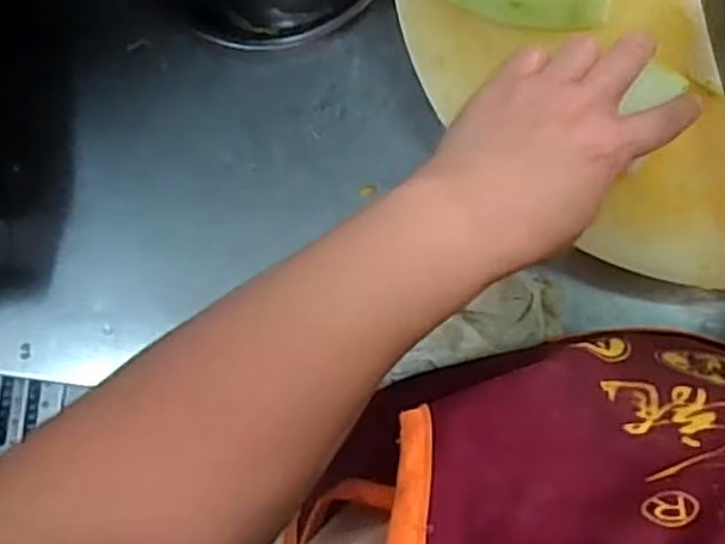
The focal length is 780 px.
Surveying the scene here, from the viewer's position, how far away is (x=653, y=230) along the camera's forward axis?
399 millimetres

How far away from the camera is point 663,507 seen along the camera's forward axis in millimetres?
210

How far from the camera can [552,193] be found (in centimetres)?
32.3

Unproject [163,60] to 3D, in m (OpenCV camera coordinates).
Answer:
(-0.138, -0.151, 0.573)

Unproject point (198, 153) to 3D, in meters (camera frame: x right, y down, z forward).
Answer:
(-0.112, -0.085, 0.572)

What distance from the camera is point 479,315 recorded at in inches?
18.87

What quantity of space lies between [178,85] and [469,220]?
327mm

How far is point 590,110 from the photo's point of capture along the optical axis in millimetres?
330

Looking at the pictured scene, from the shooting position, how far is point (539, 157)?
1.061ft

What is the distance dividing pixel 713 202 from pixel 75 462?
312 millimetres

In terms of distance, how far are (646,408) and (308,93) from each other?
1.089ft

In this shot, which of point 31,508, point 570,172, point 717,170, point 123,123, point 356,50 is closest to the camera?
point 31,508

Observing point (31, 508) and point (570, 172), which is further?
point (570, 172)

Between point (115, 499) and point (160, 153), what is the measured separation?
36.2 cm

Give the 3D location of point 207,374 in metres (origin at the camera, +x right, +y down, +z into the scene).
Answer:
(-0.050, 0.033, 0.280)

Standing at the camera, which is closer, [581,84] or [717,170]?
[581,84]

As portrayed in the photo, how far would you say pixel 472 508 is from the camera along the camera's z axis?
0.223 metres

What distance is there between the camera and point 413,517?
217 mm

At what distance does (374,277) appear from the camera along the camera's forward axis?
12.01 inches

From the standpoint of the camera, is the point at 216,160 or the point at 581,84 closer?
the point at 581,84

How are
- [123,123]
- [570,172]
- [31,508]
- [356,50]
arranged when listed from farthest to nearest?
[123,123]
[356,50]
[570,172]
[31,508]

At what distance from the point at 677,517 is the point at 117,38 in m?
0.506

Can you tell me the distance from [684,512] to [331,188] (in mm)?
374
